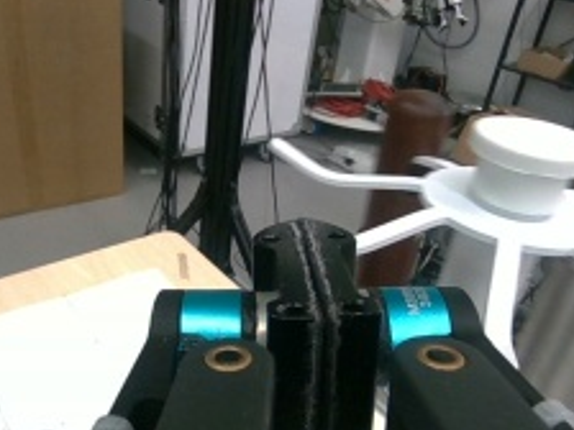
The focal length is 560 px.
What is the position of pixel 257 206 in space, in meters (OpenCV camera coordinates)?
(-0.132, -0.035, 2.401)

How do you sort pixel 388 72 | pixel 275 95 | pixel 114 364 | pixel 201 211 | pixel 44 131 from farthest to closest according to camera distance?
pixel 388 72 > pixel 275 95 > pixel 44 131 > pixel 201 211 > pixel 114 364

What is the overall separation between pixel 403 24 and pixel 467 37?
16.45 inches

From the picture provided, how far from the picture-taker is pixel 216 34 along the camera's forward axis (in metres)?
1.447

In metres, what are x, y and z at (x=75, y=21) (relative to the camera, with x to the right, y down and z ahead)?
(-0.721, -0.656, 1.873)

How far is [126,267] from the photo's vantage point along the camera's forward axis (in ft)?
2.603

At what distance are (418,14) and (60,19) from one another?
78.10 inches

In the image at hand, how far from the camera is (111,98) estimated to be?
2089mm

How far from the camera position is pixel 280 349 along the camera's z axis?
80mm

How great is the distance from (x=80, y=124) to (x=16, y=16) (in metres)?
0.433

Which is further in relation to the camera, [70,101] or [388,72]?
[388,72]

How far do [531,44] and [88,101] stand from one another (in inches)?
96.99

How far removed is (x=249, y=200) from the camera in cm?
243.7

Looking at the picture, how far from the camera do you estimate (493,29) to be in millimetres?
3283

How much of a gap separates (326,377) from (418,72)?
360.7 centimetres

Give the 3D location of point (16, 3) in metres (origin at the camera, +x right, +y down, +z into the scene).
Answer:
(-0.858, -0.669, 1.730)

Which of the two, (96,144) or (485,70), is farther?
(485,70)

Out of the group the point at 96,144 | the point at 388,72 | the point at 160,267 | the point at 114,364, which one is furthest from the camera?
the point at 388,72

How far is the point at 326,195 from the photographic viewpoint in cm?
256.2

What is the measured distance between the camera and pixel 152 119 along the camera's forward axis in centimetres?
249.5

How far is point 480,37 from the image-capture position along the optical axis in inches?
131.44

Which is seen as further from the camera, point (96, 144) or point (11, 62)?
point (96, 144)

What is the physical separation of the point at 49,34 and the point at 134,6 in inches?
22.70
